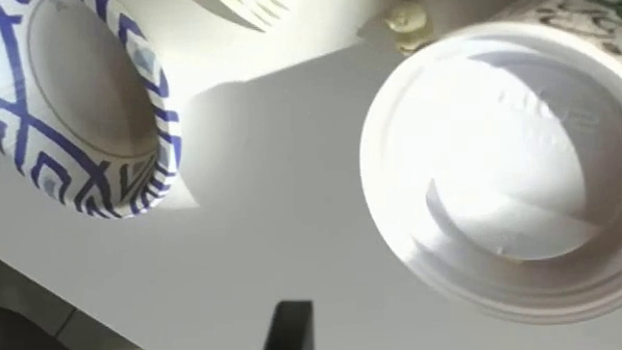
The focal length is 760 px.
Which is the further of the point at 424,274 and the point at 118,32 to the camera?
the point at 118,32

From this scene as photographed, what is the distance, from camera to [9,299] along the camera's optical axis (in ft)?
7.27

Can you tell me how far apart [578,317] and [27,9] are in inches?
14.07

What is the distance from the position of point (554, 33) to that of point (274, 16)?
19.9 centimetres

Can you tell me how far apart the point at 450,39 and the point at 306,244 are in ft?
0.82

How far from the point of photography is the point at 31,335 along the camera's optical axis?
1343 mm

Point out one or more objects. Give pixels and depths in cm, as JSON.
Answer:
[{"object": "patterned bowl", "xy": [66, 82], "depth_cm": 47.0}, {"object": "white lid", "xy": [535, 150], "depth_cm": 21.7}]

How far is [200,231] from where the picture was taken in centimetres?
48.0

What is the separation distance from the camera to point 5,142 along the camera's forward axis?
0.47m

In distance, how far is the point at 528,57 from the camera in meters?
0.20

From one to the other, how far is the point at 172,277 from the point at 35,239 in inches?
4.75

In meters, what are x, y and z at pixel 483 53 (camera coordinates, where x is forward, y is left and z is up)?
(0.207, -0.047, 0.033)

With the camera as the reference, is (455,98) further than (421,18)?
No

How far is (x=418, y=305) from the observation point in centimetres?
42.0

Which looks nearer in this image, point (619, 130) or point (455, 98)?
point (619, 130)

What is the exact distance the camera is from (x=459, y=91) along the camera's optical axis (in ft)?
0.71

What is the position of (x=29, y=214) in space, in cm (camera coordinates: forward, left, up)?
(55.7, 19.7, -2.9)

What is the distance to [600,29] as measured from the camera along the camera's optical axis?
0.21 m
